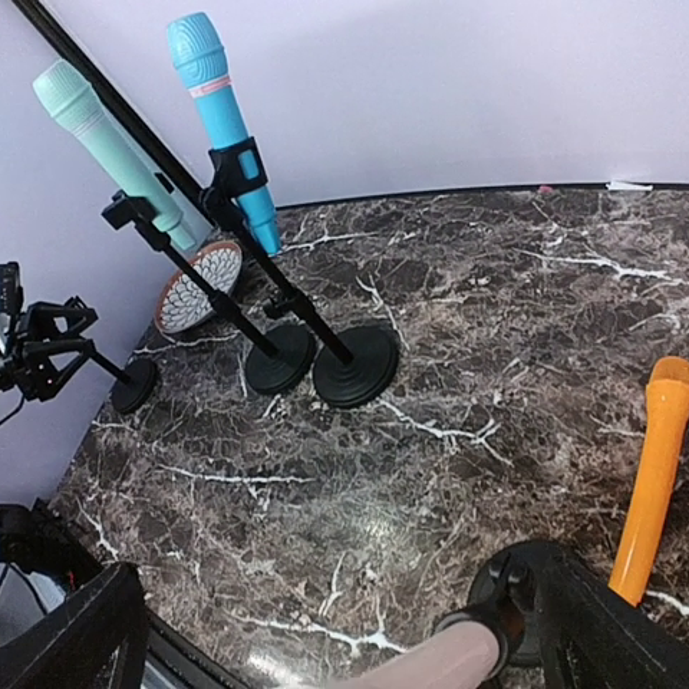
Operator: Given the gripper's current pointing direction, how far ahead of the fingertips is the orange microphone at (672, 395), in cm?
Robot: 23.7cm.
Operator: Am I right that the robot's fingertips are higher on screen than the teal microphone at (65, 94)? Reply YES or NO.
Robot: NO.
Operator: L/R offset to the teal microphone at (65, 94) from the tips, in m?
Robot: 0.236m left.
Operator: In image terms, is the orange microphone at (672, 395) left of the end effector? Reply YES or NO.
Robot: NO.
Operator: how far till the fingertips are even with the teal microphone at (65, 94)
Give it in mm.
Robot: 332mm.
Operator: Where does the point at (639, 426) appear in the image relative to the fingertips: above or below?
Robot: Above.
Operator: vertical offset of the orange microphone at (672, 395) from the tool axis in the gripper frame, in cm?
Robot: 10.2cm down.
